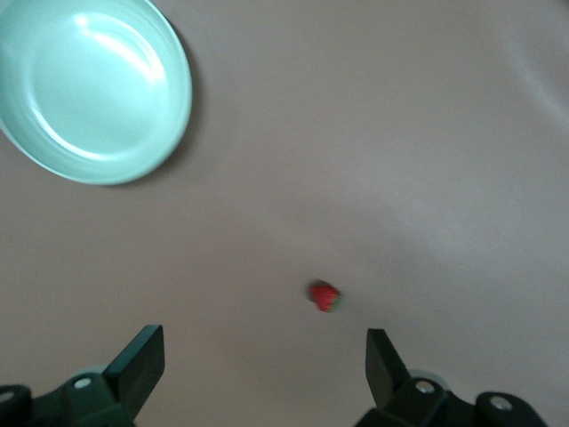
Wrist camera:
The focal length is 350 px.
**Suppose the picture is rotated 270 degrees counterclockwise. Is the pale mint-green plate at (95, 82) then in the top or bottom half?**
top

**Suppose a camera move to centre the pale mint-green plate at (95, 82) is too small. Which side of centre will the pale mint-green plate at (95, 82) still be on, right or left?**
left

